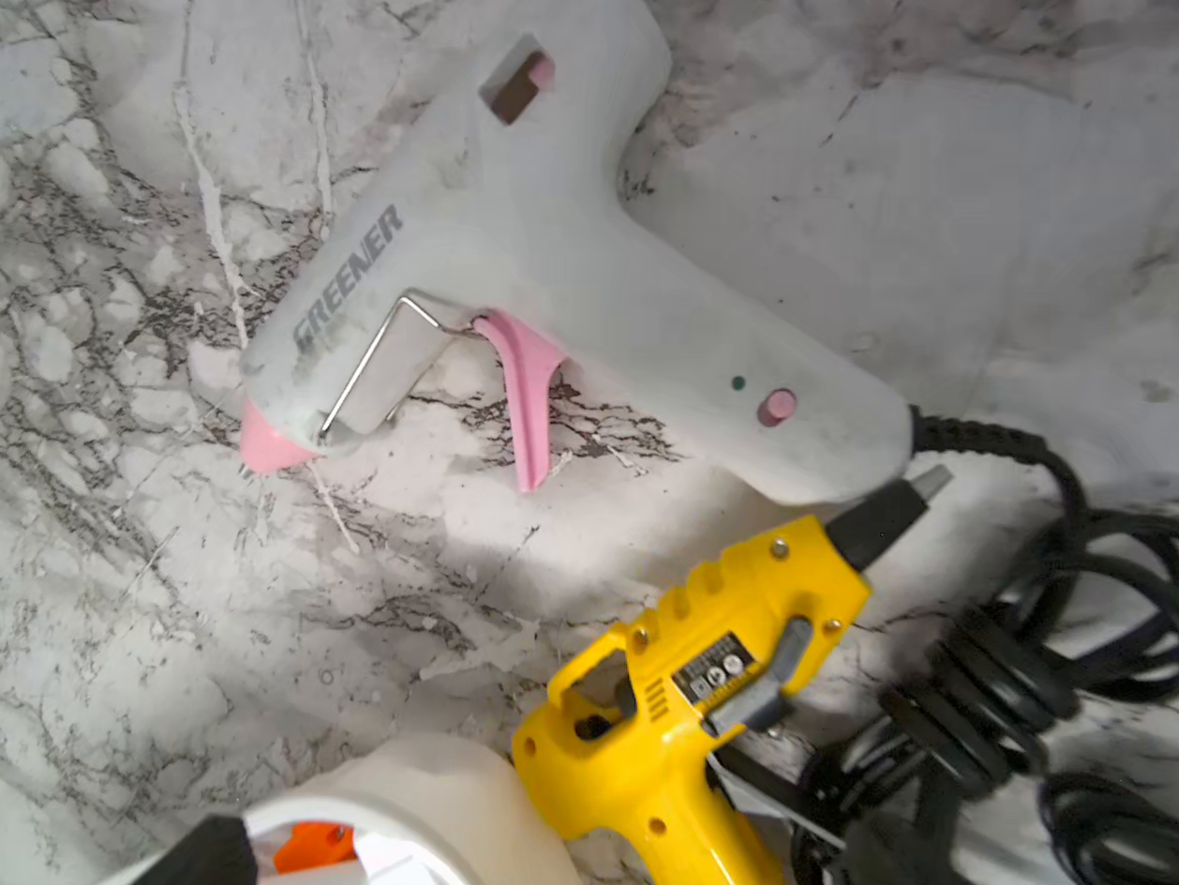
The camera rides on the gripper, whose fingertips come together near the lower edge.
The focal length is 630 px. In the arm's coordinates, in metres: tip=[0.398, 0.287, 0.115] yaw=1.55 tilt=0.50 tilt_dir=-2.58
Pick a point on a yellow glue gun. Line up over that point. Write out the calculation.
Yellow glue gun: at (683, 764)
Going straight down, the gripper lands at: (631, 695)
Error right in the image ≈ 0.013 m
Error up in the image ≈ -0.016 m
Image right, in the arm's axes = (cos(yaw), sin(yaw)) = (cos(1.55), sin(1.55)) = (0.021, 1.000)
Image up, in the arm's axes = (-sin(yaw), cos(yaw)) = (-1.000, 0.021)
Move = error right * image right + error up * image up = 0.013 * (0.021, 1.000) + (-0.016) * (-1.000, 0.021) = (0.016, 0.013) m
New position = tip + move = (0.398, 0.287) + (0.016, 0.013) = (0.414, 0.300) m
Distance to move = sqrt(0.016^2 + 0.013^2) = 0.021 m
Lined up already (within 0.02 m)? 0.021 >= 0.02, so no
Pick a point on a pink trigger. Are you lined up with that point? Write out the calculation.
Pink trigger: at (528, 380)
Going straight down, the gripper lands at: (631, 695)
Error right in the image ≈ -0.033 m
Error up in the image ≈ 0.078 m
Image right, in the arm's axes = (cos(yaw), sin(yaw)) = (cos(1.55), sin(1.55)) = (0.021, 1.000)
Image up, in the arm's axes = (-sin(yaw), cos(yaw)) = (-1.000, 0.021)
Move = error right * image right + error up * image up = -0.033 * (0.021, 1.000) + 0.078 * (-1.000, 0.021) = (-0.079, -0.031) m
New position = tip + move = (0.398, 0.287) + (-0.079, -0.031) = (0.319, 0.256) m
Distance to move = sqrt((-0.079)^2 + (-0.031)^2) = 0.085 m
Lined up (within 0.02 m)? 0.085 >= 0.02, so no
